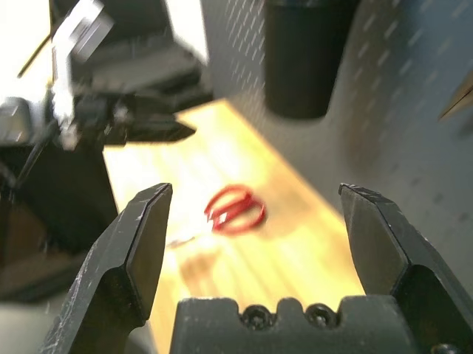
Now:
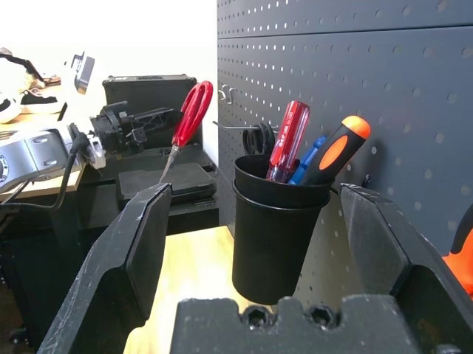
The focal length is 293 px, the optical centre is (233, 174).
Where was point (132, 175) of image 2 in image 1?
[107, 74]
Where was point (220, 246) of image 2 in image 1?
[223, 121]
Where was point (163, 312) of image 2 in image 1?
[184, 183]
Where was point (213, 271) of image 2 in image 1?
[222, 143]
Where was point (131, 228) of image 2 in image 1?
on the gripper
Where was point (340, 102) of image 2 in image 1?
out of view
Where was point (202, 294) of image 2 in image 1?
[217, 163]
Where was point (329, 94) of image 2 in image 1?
out of view
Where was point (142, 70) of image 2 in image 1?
out of view
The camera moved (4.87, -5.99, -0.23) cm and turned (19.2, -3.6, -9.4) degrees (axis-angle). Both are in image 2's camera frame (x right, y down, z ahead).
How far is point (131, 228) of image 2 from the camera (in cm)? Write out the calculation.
In image 1: it moves with the camera, so can't triangulate
Depth ~ 9.0 cm
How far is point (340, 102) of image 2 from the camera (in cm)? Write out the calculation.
In image 1: out of view, so can't triangulate
Depth ~ 26.8 cm
